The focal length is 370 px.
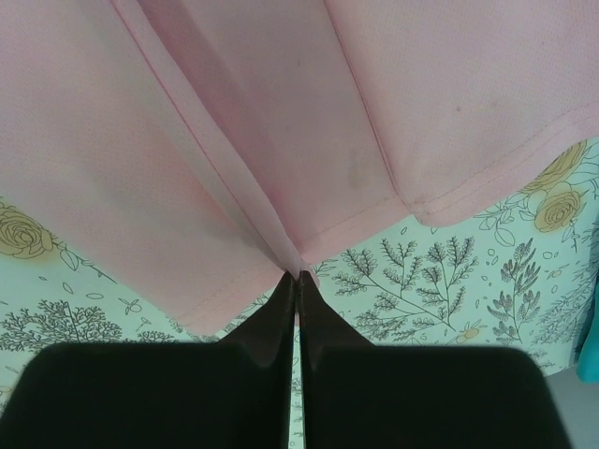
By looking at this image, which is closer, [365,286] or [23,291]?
[23,291]

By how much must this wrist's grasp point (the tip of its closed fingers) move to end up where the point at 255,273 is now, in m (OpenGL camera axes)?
(-0.019, -0.002, -0.025)

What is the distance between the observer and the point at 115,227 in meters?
0.149

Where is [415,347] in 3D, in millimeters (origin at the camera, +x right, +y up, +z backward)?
(11, -11, -34)

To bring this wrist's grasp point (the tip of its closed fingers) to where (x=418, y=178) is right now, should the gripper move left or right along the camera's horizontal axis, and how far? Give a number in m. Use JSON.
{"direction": "right", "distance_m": 0.052}

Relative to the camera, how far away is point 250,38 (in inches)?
4.84

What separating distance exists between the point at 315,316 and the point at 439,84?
0.327 feet

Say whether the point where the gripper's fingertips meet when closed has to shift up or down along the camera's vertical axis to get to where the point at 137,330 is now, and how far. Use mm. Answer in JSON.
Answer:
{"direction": "down", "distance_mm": 36}

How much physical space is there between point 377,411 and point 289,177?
129 millimetres

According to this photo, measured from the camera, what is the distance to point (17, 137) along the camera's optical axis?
0.407ft

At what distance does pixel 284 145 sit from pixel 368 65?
0.042 m

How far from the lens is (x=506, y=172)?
0.513 feet

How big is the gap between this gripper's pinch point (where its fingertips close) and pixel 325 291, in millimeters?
60

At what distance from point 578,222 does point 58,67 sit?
0.848 feet

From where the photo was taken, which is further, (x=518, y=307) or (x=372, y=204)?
(x=518, y=307)

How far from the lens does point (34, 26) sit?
10.9 centimetres

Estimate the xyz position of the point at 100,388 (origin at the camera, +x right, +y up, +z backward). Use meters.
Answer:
(-0.017, -0.014, -0.032)

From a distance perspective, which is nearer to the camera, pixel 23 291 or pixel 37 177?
pixel 37 177

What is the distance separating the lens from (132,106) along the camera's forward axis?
126 mm

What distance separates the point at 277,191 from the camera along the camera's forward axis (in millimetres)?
156

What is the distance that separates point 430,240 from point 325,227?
2.50 inches

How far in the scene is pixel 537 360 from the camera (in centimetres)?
30.2

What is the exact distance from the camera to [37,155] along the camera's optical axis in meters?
0.128

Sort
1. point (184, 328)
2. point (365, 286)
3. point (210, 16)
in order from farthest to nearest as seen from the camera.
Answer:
point (365, 286) > point (184, 328) > point (210, 16)

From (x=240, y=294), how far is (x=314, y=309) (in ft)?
0.283

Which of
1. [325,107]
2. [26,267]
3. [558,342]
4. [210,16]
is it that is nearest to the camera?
[210,16]

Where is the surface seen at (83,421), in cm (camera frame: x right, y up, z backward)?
(-1.8, -1.6, -3.0)
